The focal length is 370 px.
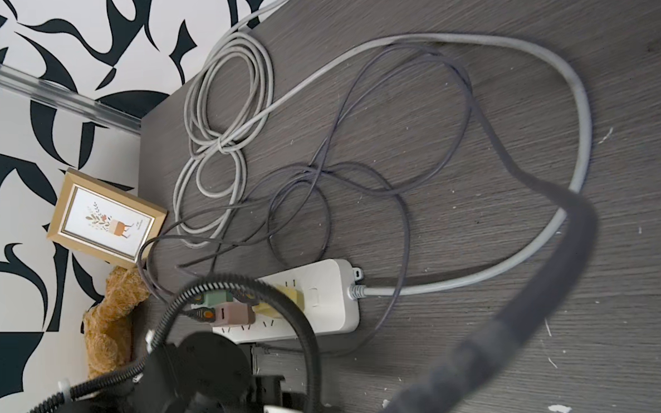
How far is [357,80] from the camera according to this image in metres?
0.456

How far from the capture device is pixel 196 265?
617 mm

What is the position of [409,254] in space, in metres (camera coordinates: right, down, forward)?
(0.074, 0.046, 0.399)

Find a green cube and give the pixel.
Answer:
(213,299)

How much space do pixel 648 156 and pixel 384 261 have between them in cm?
20.5

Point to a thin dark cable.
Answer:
[480, 342]

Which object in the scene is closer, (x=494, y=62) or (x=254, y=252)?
(x=494, y=62)

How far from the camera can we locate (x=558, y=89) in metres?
0.353

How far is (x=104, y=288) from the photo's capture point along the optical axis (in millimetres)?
739

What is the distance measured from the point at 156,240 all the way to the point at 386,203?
489 mm

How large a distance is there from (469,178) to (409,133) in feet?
0.255

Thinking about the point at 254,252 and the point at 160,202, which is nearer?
the point at 254,252

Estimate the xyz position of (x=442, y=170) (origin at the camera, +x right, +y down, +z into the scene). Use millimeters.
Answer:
(101, -30, 395)

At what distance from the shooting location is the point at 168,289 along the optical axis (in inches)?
25.90

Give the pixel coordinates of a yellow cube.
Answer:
(287, 291)

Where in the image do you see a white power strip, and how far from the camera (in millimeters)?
(322, 301), 408 millimeters

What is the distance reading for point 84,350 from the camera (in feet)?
2.226

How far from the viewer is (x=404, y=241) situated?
0.406 m

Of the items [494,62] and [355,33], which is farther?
[355,33]

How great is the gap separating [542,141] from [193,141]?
52.4cm

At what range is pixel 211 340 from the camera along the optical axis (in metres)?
0.263
